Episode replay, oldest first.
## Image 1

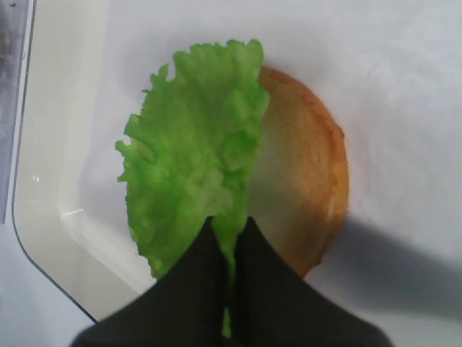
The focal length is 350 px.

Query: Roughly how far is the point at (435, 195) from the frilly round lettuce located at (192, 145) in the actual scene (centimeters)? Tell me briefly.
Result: Around 9cm, point to point.
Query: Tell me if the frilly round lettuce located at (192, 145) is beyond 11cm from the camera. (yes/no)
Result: Yes.
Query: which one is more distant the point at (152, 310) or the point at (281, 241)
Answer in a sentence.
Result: The point at (281, 241) is the more distant one.
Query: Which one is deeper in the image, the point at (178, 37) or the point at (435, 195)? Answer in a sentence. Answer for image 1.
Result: My answer is the point at (178, 37).
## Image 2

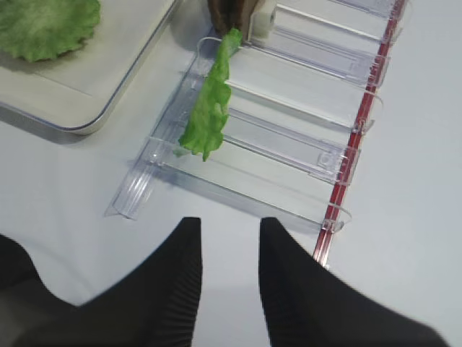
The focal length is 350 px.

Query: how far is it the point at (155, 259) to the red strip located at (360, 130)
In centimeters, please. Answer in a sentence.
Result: It's about 30cm.
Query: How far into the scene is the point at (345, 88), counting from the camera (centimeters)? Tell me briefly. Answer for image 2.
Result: Approximately 37cm.
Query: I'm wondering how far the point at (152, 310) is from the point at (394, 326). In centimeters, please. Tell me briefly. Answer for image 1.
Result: Approximately 11cm.
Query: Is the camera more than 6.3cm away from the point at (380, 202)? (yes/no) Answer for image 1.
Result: Yes.
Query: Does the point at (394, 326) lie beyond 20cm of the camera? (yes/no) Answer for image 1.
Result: No.
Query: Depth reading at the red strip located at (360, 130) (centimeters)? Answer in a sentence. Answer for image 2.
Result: I'd say 35cm.
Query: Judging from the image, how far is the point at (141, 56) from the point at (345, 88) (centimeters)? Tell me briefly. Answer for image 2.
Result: Estimated: 21cm.
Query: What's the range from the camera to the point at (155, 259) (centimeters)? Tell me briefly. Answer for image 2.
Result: Roughly 9cm from the viewpoint.
